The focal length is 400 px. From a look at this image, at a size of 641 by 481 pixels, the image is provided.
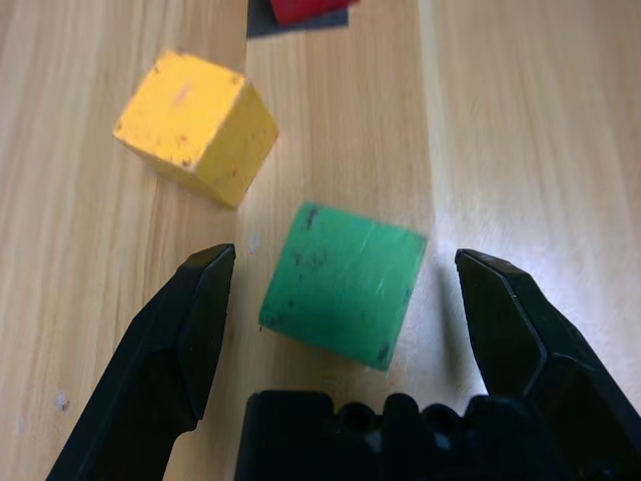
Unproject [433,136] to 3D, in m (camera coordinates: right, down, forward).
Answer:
(0.045, -0.042, 0.157)

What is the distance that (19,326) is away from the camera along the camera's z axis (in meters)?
0.165

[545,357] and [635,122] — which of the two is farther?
[635,122]

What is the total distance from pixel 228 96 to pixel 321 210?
55 millimetres

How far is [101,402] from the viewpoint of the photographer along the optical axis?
0.217 feet

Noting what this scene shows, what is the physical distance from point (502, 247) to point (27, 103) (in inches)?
9.12

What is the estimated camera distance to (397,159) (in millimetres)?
156

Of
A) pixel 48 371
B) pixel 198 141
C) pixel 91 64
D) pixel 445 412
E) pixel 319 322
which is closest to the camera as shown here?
pixel 445 412

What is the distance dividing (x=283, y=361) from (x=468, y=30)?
0.510ft

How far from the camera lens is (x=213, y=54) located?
187 millimetres

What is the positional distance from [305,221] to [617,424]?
0.259 ft

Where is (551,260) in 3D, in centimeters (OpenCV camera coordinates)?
(8.0, 0.6, 13.7)

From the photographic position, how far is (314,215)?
111 mm

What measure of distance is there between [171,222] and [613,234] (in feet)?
0.547

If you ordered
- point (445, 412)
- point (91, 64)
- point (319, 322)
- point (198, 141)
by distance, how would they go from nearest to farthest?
point (445, 412) < point (319, 322) < point (198, 141) < point (91, 64)

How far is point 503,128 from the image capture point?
0.153 meters

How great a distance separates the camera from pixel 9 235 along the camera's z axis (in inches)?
7.01

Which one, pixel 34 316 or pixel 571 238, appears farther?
pixel 34 316

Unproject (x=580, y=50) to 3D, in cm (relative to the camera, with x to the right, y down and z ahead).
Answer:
(10.3, -7.6, 15.6)

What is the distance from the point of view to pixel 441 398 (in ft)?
0.428

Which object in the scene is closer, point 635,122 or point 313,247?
point 313,247

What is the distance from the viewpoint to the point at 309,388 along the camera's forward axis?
0.139 metres

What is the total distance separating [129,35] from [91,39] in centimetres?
2.2
